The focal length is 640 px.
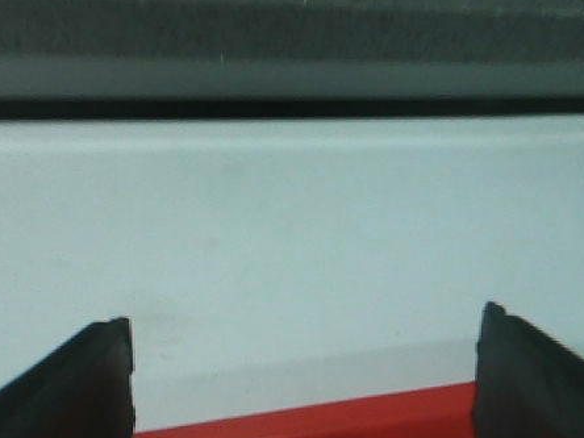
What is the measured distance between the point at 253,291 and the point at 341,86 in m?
0.147

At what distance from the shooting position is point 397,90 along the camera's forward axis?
1.400 feet

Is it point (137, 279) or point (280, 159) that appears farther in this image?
point (280, 159)

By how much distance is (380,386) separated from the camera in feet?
1.107

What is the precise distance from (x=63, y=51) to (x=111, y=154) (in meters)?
0.068

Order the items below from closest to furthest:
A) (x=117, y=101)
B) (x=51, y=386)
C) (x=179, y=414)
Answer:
(x=51, y=386)
(x=179, y=414)
(x=117, y=101)

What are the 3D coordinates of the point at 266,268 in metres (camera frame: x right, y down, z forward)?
(-0.014, 0.028, 0.365)

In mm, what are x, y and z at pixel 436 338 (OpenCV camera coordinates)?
(80, 66, 357)

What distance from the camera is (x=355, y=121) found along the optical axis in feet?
1.408

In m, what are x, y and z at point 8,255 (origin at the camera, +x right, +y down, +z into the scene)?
(-0.148, 0.019, 0.343)

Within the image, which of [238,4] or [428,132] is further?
[428,132]

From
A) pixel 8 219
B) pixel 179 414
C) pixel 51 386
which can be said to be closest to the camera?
pixel 51 386

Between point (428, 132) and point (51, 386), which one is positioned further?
point (428, 132)

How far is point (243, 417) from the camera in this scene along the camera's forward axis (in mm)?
288

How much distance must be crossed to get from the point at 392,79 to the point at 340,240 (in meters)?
0.113

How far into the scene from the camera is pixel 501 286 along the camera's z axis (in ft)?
1.252

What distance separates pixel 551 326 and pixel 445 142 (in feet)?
0.448

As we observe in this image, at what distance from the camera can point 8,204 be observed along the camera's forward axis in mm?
358

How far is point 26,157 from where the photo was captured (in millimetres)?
375

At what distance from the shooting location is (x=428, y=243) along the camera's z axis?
0.390 meters

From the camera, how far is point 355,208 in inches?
15.56

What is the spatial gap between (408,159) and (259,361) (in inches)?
6.63

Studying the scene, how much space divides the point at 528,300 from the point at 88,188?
0.263 m
